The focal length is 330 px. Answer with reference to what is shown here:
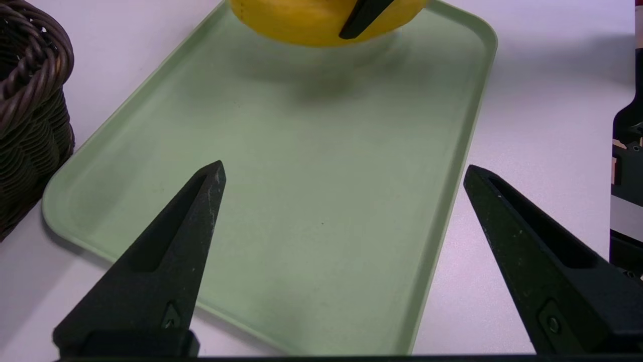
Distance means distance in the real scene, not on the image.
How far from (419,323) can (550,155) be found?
8.27 inches

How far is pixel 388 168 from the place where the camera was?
273mm

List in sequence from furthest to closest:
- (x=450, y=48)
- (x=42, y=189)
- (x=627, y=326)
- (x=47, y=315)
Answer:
1. (x=450, y=48)
2. (x=42, y=189)
3. (x=47, y=315)
4. (x=627, y=326)

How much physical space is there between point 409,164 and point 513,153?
0.106m

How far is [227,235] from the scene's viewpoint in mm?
234

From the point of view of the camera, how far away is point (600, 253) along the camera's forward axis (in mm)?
267

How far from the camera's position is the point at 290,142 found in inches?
10.76

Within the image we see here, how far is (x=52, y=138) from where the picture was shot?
20.3 centimetres

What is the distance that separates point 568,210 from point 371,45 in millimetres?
239

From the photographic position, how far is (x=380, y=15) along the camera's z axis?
0.826 ft

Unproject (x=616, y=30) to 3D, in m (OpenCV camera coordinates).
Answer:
(0.364, -0.188, 0.396)

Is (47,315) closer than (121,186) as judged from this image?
Yes

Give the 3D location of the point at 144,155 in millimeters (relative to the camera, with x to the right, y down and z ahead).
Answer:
(-138, -22, 253)

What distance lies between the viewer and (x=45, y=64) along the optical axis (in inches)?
6.43

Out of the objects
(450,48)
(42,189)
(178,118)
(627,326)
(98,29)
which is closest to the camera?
(627,326)

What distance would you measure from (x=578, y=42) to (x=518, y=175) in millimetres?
223

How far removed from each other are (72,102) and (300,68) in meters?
0.197

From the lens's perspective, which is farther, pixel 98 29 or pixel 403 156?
pixel 98 29

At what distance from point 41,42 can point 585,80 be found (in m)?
0.477

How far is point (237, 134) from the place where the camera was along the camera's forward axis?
0.887 feet

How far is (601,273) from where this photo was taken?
7.2cm

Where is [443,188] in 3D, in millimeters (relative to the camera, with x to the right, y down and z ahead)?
(103, 5, 271)

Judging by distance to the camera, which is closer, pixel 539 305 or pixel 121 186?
pixel 539 305
